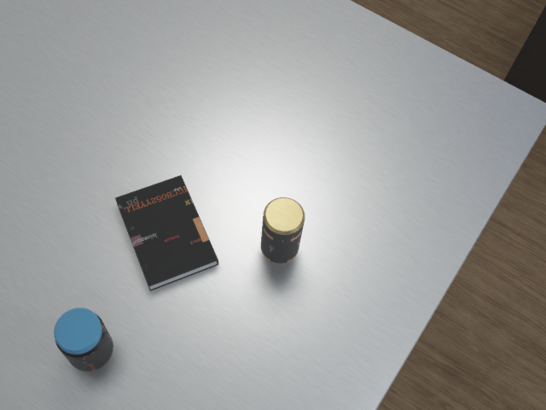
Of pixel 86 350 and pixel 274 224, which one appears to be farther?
pixel 274 224

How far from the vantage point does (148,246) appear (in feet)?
3.68

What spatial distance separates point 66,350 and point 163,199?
0.32 metres

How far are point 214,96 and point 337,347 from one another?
53.9cm

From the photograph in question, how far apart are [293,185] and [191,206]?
0.621ft

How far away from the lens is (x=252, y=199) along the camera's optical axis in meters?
1.20

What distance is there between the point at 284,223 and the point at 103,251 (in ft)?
1.06

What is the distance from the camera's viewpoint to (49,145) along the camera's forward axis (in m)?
1.23

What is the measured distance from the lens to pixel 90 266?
112.1 centimetres

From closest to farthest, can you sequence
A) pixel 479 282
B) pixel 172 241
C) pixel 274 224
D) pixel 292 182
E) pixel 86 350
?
pixel 86 350 → pixel 274 224 → pixel 172 241 → pixel 292 182 → pixel 479 282

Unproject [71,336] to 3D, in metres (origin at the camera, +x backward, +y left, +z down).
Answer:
(-0.958, 0.289, 0.188)

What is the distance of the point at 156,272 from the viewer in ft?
3.61

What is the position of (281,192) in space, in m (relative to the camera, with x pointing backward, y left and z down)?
(-1.207, -0.015, -0.022)

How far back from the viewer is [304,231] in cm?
117.3

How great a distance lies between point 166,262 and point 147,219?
89 mm

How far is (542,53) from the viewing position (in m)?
2.13

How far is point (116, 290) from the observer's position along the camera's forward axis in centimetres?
110.3

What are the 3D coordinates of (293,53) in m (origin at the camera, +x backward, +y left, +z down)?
(-1.361, -0.042, -0.308)

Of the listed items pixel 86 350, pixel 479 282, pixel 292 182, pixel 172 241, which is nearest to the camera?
pixel 86 350

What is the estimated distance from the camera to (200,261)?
111.3 centimetres

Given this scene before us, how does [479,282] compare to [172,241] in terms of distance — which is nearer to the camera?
[172,241]

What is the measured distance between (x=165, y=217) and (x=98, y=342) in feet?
0.85
